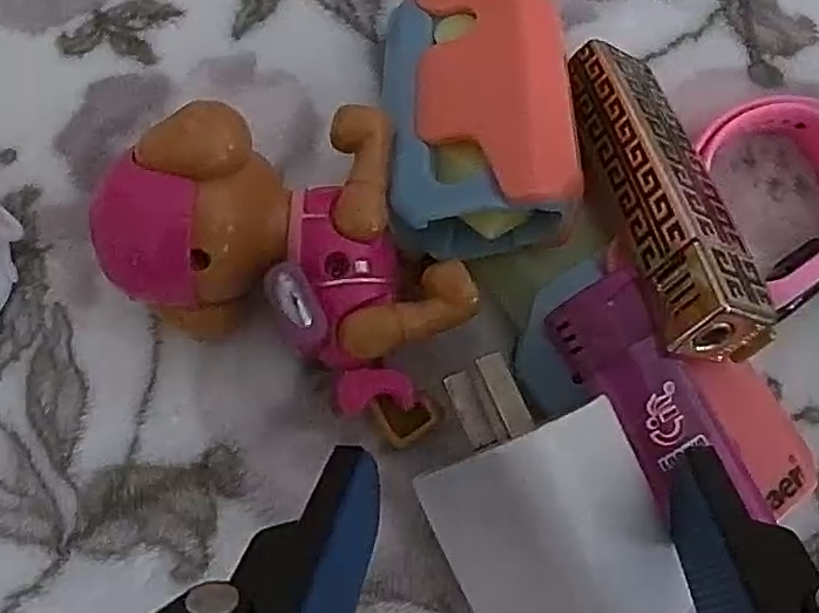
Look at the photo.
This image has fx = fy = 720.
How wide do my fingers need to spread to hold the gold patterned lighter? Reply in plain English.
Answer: 0.9 inches wide.
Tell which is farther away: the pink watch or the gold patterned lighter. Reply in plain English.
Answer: The pink watch, I'd say.
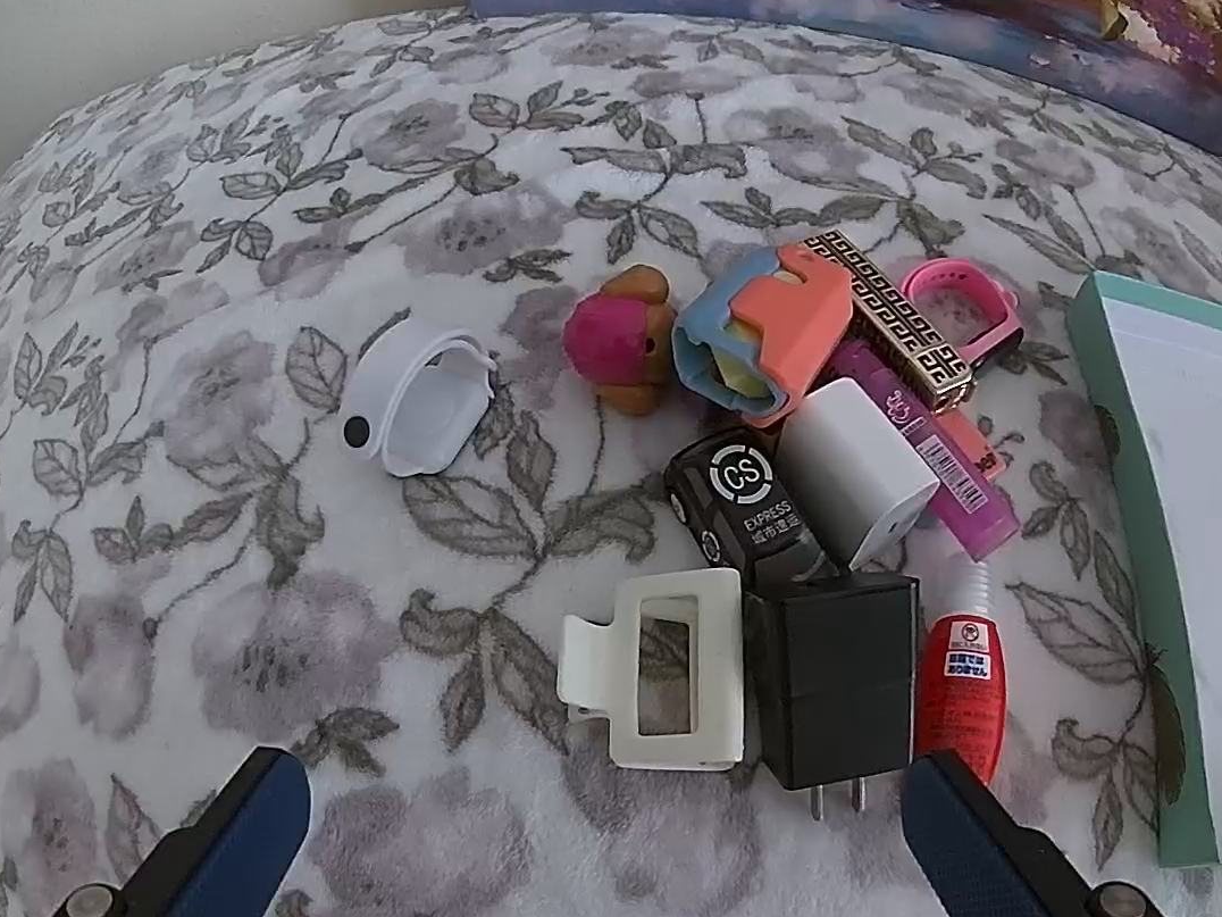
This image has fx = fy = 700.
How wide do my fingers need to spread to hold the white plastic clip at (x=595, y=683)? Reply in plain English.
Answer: 1.9 inches wide.
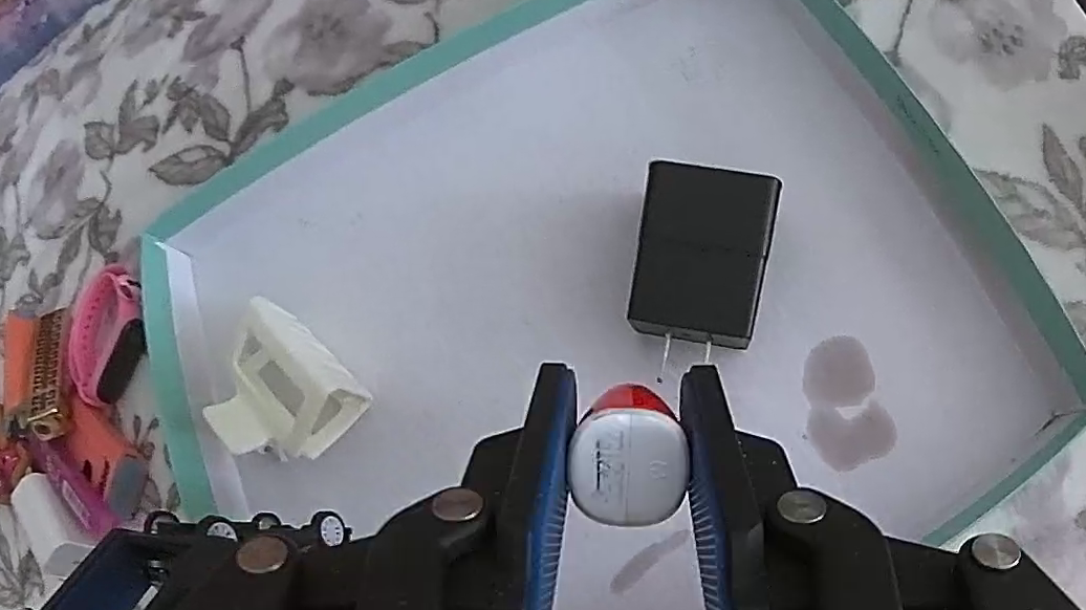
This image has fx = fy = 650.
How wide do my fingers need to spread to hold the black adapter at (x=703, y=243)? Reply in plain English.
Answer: 1.5 inches wide.
